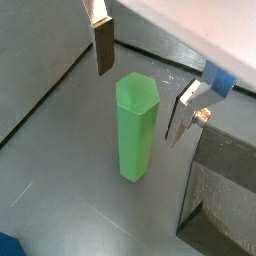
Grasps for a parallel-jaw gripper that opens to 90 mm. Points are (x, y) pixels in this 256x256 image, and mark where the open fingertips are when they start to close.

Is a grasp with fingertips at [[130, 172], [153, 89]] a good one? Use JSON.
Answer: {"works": true}

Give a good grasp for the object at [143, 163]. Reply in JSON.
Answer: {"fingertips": [[106, 118], [165, 124]]}

